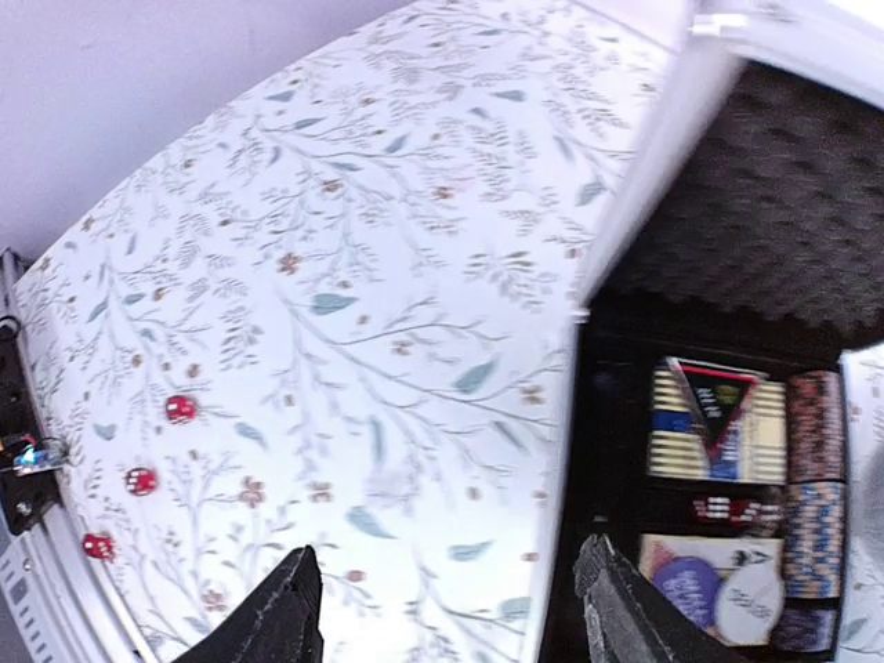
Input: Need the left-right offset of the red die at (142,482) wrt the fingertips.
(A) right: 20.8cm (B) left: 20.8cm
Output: (B)
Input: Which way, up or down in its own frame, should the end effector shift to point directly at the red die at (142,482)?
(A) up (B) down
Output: (B)
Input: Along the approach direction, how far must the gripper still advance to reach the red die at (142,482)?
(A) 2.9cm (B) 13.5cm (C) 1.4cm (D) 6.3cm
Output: (B)
